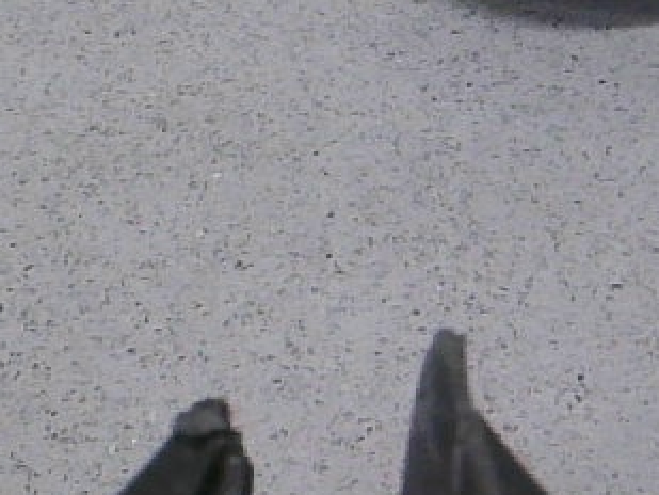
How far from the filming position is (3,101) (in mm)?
440

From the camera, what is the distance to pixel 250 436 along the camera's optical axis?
1.115 ft

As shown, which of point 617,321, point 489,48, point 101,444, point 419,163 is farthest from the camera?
point 489,48

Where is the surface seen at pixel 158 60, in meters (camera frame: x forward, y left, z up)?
(0.453, 0.074, 0.081)

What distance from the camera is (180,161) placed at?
0.41 metres

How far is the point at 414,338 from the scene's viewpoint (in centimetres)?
36.2

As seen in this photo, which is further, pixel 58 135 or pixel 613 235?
pixel 58 135

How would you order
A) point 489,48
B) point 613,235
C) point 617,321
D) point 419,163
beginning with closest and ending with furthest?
1. point 617,321
2. point 613,235
3. point 419,163
4. point 489,48

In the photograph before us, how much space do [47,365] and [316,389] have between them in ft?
0.30

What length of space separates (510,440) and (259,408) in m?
0.08

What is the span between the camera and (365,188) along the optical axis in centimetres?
40.5

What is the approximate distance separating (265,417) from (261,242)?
0.243 feet

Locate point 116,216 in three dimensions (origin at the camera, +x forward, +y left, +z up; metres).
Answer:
(0.398, 0.081, 0.012)

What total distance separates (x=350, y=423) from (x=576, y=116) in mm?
168

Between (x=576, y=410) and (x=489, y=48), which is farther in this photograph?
(x=489, y=48)

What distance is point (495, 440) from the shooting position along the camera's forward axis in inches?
4.37

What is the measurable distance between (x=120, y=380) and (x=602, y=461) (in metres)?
0.16

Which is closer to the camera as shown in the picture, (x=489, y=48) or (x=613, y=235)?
(x=613, y=235)

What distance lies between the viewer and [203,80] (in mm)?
444

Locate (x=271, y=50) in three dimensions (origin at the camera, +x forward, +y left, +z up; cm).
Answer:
(45.4, 2.5, 8.6)

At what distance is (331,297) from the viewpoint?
37.4cm

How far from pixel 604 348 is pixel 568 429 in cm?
3.5

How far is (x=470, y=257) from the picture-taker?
15.09 inches
